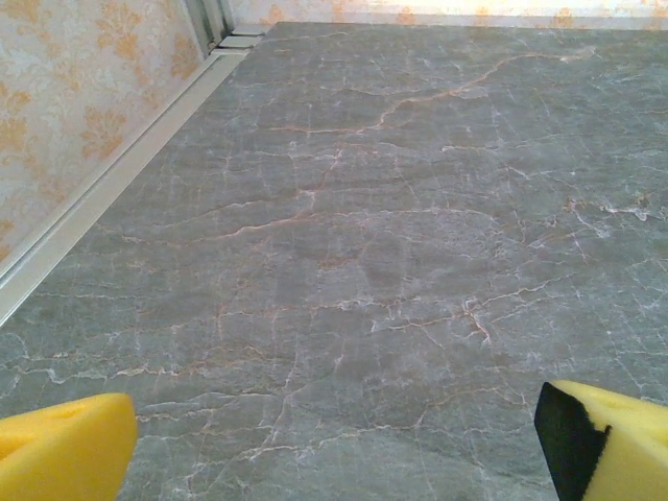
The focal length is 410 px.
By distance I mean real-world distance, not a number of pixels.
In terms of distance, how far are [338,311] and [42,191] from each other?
26.9 centimetres

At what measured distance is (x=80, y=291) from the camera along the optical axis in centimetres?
21.8

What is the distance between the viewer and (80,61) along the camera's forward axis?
12.96 inches

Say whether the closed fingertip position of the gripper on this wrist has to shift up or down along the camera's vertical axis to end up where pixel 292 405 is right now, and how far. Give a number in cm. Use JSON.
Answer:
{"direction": "down", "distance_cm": 2.8}

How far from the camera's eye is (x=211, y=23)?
1.455 ft

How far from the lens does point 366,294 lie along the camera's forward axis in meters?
0.20

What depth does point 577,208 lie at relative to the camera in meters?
0.22

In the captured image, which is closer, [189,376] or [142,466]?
[142,466]

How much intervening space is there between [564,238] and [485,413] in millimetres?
102

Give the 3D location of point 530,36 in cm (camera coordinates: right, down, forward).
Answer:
(17.1, -18.3, 34.5)

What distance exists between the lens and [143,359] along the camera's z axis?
0.19m

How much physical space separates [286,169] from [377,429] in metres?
0.17

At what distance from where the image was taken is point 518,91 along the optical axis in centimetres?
29.4

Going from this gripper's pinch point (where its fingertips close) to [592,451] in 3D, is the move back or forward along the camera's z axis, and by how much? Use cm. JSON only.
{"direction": "back", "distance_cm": 2.0}

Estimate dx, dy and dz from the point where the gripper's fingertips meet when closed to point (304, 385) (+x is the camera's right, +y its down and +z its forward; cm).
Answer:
(-1.2, 2.1, 7.8)

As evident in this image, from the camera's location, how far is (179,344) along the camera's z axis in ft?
0.63

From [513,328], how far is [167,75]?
1.323 ft

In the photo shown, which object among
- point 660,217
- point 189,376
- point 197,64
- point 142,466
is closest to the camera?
point 142,466

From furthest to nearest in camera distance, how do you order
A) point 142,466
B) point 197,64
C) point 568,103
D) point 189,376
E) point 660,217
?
point 197,64 > point 568,103 > point 660,217 > point 189,376 > point 142,466

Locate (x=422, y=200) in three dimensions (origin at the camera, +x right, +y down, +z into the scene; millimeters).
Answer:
(53, -29, 233)

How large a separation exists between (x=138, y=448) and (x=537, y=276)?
189 mm

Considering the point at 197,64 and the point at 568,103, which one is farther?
the point at 197,64

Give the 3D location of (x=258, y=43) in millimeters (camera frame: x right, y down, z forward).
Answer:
(-68, -202, 396)

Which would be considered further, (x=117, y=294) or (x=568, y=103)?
(x=568, y=103)

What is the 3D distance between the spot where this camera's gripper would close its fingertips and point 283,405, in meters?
0.08

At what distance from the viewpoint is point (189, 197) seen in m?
0.26

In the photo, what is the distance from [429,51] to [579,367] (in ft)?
0.93
